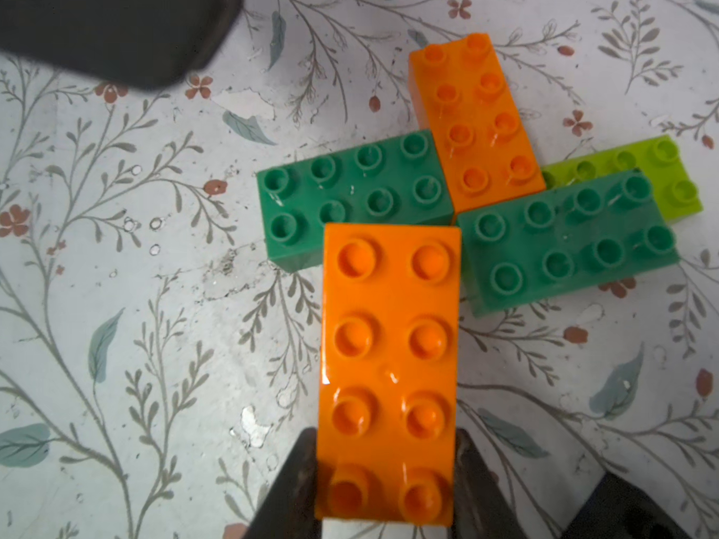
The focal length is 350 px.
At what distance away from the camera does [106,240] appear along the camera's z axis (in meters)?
0.171

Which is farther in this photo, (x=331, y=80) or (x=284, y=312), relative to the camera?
(x=331, y=80)

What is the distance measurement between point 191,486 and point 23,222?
14.1 centimetres

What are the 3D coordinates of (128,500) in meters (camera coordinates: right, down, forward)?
(-0.088, 0.083, 0.147)

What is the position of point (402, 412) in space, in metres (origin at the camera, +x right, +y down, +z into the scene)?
(0.011, 0.032, 0.086)

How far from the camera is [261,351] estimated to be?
0.152 m

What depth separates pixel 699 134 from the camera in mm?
148

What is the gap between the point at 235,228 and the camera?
0.165 m

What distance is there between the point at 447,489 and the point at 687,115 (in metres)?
0.188

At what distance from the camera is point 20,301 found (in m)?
0.170

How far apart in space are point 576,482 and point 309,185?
141mm

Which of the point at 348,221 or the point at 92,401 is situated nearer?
the point at 348,221

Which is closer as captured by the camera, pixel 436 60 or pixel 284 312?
pixel 436 60

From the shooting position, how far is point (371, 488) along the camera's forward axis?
0.087 metres

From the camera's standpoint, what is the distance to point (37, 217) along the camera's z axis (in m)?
0.178

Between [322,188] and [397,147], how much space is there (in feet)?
0.099

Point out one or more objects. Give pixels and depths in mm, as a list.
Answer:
- green brick (353, 187): 123 mm
- orange brick (388, 351): 88 mm
- lime brick (664, 172): 127 mm
- half-built pinwheel (476, 122): 122 mm

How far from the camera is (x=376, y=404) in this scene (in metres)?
0.088
